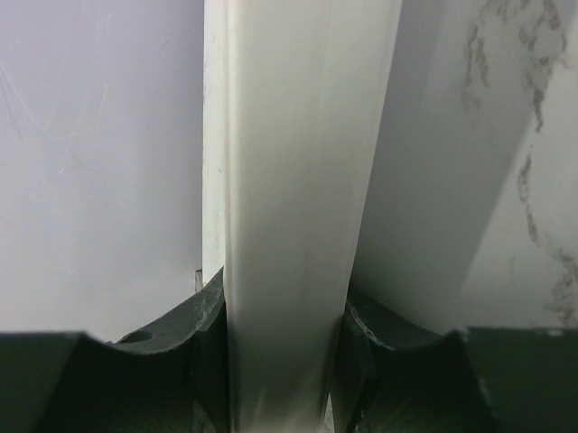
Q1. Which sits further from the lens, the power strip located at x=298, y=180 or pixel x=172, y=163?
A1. pixel x=172, y=163

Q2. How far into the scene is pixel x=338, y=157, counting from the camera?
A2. 7.3 centimetres

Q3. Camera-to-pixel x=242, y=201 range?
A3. 7.3 centimetres

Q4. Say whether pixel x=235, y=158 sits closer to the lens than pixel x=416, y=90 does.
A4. yes

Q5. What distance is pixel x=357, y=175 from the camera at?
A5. 7.6 centimetres

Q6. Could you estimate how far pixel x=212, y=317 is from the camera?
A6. 8.5 centimetres

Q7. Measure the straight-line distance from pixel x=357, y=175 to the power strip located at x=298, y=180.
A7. 1.3 centimetres

